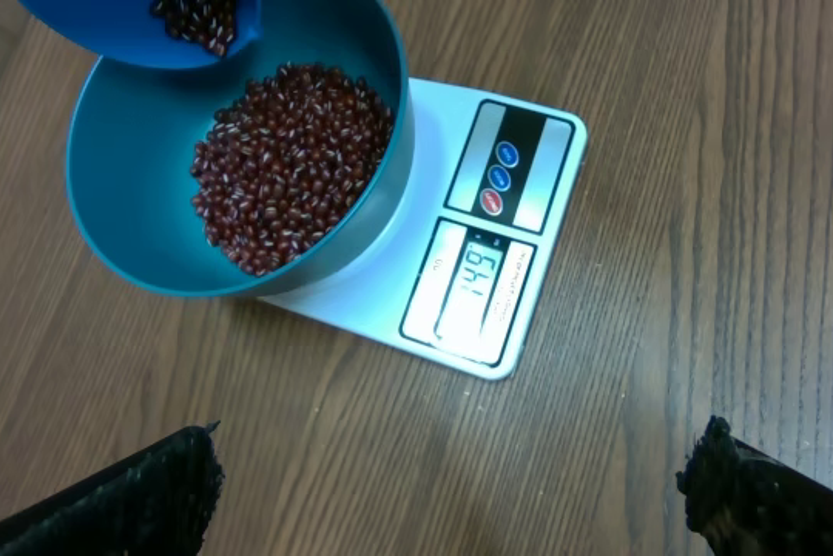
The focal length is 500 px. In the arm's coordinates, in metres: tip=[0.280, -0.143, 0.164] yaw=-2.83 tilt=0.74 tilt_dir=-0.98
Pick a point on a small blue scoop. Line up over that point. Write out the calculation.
Small blue scoop: pixel (113, 25)
Going straight down, the gripper lands at: (538, 425)
Gap right in the image ≈ -0.187 m
Gap up in the image ≈ 0.182 m
Image right, in the arm's axes = (cos(yaw), sin(yaw)) = (cos(-2.83), sin(-2.83)) = (-0.952, -0.307)
Image up, in the arm's axes = (-sin(yaw), cos(yaw)) = (0.307, -0.952)
Move = gap right × image right + gap up × image up = -0.187 × (-0.952, -0.307) + 0.182 × (0.307, -0.952) = (0.234, -0.116) m
Target = tip + move = (0.280, -0.143) + (0.234, -0.116) = (0.514, -0.259) m
Length of the move = √(0.234² + (-0.116)²) = 0.261 m
Lined up before moving (within 0.02 m)? 0.261 ≥ 0.02, so no
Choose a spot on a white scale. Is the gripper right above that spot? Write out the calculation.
White scale: pixel (435, 294)
Going straight down, the gripper lands at: (538, 425)
Gap right in the image ≈ -0.051 m
Gap up in the image ≈ 0.067 m
Image right, in the arm's axes = (cos(yaw), sin(yaw)) = (cos(-2.83), sin(-2.83)) = (-0.952, -0.307)
Image up, in the arm's axes = (-sin(yaw), cos(yaw)) = (0.307, -0.952)
Move = gap right × image right + gap up × image up = -0.051 × (-0.952, -0.307) + 0.067 × (0.307, -0.952) = (0.069, -0.048) m
Target = tip + move = (0.280, -0.143) + (0.069, -0.048) = (0.349, -0.191) m
Length of the move = √(0.069² + (-0.048)²) = 0.084 m
Lined up (within 0.02 m)? 0.084 ≥ 0.02, so no
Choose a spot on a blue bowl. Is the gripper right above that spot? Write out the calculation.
Blue bowl: pixel (144, 110)
Going straight down, the gripper lands at: (538, 425)
Gap right in the image ≈ -0.194 m
Gap up in the image ≈ 0.157 m
Image right, in the arm's axes = (cos(yaw), sin(yaw)) = (cos(-2.83), sin(-2.83)) = (-0.952, -0.307)
Image up, in the arm's axes = (-sin(yaw), cos(yaw)) = (0.307, -0.952)
Move = gap right × image right + gap up × image up = -0.194 × (-0.952, -0.307) + 0.157 × (0.307, -0.952) = (0.233, -0.090) m
Target = tip + move = (0.280, -0.143) + (0.233, -0.090) = (0.513, -0.233) m
Length of the move = √(0.233² + (-0.090)²) = 0.250 m
Lined up (within 0.02 m)? 0.250 ≥ 0.02, so no
